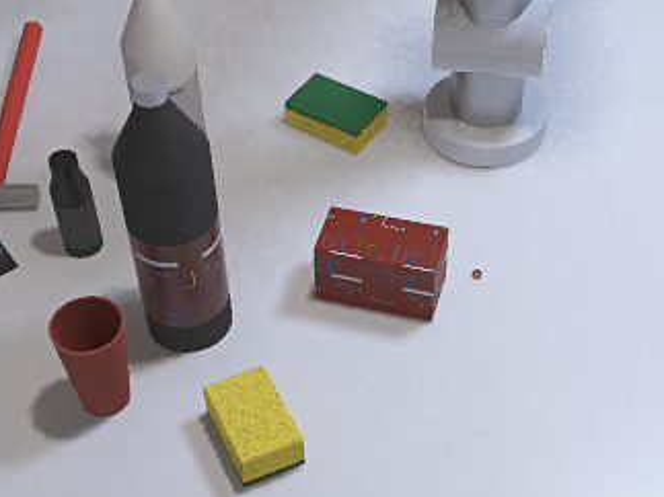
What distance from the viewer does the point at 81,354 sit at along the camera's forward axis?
3.601ft

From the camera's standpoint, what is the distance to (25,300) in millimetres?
1290

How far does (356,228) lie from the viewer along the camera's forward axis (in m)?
1.245

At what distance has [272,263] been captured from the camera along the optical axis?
51.83 inches

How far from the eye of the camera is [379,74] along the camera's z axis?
152.4cm

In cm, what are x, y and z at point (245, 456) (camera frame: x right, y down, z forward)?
(-7.7, 18.6, 110.2)

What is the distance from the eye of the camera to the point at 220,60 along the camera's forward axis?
1554 mm

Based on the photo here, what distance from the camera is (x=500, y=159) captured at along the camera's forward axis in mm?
1395

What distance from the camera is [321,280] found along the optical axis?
4.126 feet

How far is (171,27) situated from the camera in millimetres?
1252
